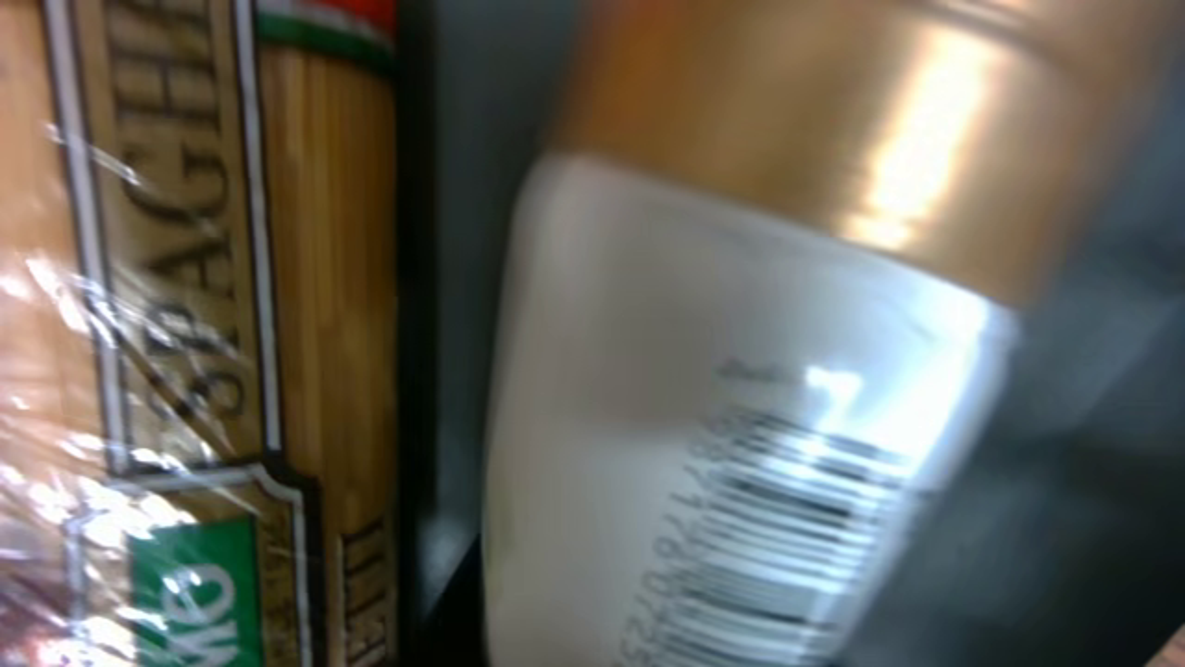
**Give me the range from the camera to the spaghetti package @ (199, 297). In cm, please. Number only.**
6.8

